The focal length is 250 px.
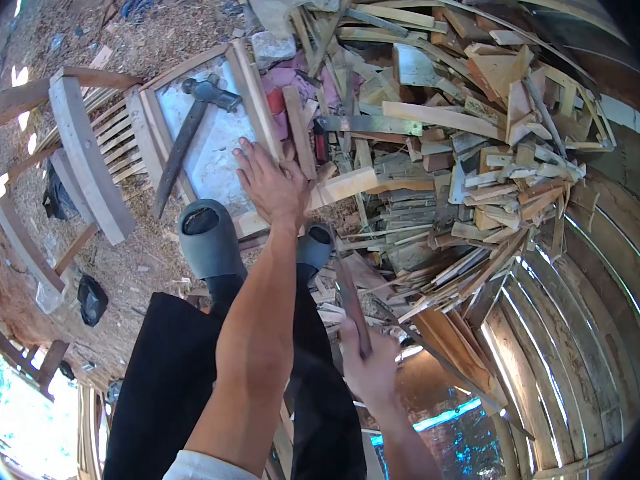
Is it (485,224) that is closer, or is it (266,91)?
(485,224)

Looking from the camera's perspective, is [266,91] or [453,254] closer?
[266,91]

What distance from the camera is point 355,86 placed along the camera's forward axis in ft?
1.750

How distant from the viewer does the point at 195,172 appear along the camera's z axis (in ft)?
1.326

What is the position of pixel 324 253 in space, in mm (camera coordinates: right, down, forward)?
(15, 42, 798)

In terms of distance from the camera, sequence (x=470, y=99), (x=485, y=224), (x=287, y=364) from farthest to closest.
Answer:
(x=485, y=224)
(x=470, y=99)
(x=287, y=364)

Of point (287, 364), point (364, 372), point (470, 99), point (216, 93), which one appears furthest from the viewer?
point (470, 99)

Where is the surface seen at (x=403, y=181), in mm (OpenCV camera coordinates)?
(217, -151, 602)

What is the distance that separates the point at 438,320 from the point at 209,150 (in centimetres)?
107.8

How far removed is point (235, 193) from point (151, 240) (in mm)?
471

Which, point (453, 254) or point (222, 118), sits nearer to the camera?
point (222, 118)

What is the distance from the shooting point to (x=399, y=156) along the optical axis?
0.623 meters

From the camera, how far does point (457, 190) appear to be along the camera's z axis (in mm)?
476

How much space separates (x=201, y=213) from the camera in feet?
1.214

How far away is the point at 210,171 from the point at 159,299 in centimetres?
25.2

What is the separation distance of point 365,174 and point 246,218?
222mm

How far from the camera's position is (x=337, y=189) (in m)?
0.415

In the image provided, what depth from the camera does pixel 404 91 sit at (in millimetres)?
520

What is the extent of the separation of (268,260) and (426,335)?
0.989 meters

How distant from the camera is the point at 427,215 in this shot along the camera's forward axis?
677 mm

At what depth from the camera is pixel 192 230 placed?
376 millimetres

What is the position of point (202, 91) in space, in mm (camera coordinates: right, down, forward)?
(-183, -239, 307)

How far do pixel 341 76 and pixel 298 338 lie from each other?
27.21 inches
